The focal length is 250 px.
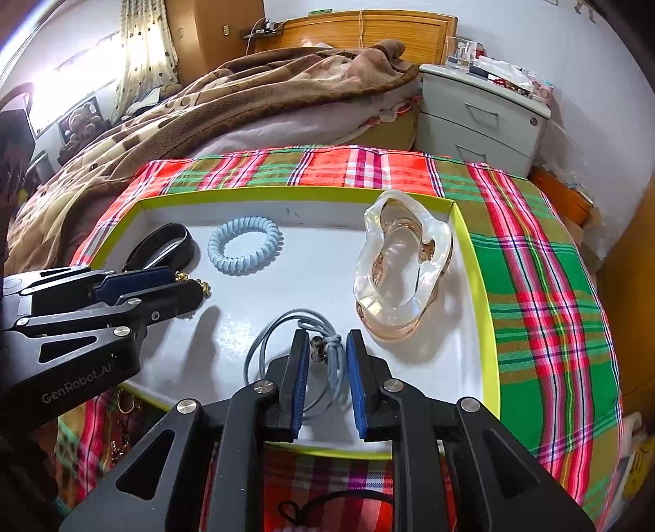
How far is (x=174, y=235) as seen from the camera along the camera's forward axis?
0.613 feet

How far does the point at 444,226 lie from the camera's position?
11.8 centimetres

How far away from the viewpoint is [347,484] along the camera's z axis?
0.287 ft

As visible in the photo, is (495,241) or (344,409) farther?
(495,241)

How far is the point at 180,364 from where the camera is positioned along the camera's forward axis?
124 millimetres

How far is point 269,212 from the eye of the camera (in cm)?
18.2

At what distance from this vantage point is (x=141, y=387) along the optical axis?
0.11 metres

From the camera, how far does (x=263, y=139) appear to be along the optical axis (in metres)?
0.42

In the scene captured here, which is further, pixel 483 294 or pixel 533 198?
pixel 533 198

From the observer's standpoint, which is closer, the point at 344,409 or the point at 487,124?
the point at 344,409

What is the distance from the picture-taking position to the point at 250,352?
0.13 metres

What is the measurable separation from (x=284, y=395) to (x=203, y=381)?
0.08m

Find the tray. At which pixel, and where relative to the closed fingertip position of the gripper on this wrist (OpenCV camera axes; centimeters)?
(457,300), offset (7.9, -2.1, 1.0)

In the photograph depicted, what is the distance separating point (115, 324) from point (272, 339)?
8.3cm

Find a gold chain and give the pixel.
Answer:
[127, 405]

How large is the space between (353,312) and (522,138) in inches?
28.34

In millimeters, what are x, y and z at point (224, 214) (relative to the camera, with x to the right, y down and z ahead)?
(-82, -49, 188)

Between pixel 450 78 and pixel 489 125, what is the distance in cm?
17.3

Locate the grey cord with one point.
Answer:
(331, 346)

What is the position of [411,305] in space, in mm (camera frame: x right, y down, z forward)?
(38, 13, 107)
